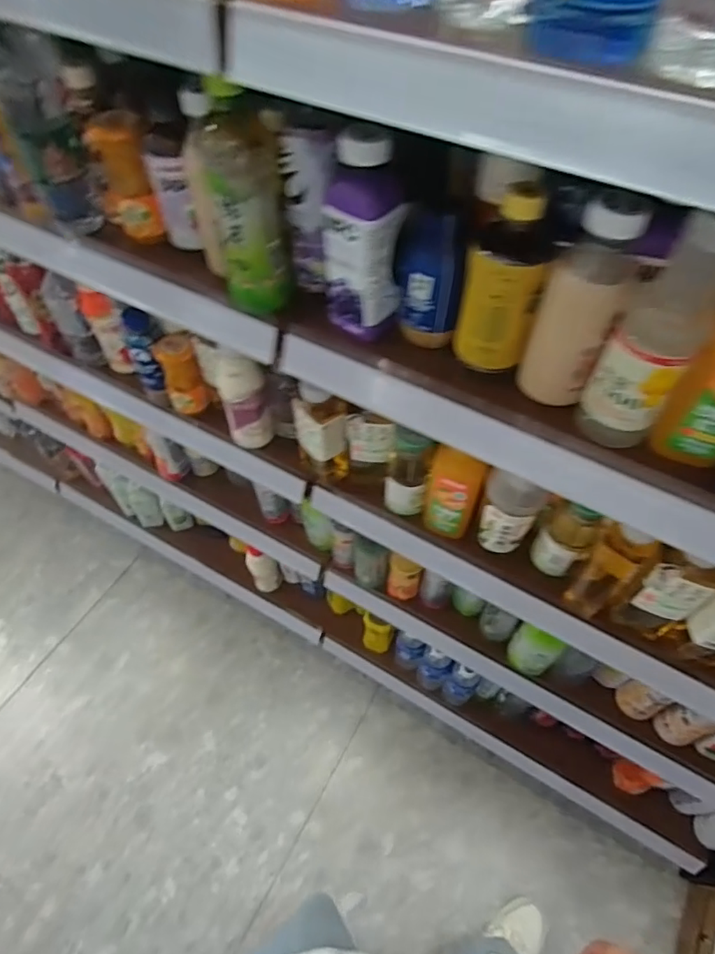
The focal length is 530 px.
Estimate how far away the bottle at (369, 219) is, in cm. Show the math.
Edges: (373, 127), (352, 335)
Actual span ≈ 19.4 cm
Apparent span = √((373 − 352)² + (335 − 127)²) = 209 px
Distance = focal length × actual span ÷ apparent span = 530 × 19.4 ÷ 209 = 49.2 cm
